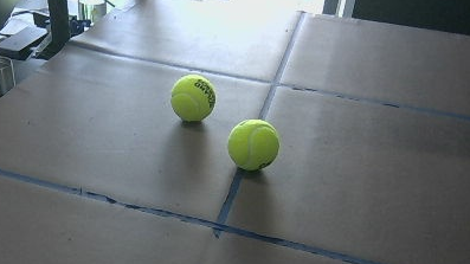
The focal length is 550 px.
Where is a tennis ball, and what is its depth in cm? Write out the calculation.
Location: (255, 139)
Endpoints: (227, 145), (278, 145)
Apparent size = 278 − 227 = 51 px
Physical size ≈ 6.5 cm
Distance = focal length × physical size ÷ apparent size = 550 × 6.5 ÷ 51 = 70.1 cm
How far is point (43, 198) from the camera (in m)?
0.668
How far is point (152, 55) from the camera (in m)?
1.026
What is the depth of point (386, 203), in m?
0.689
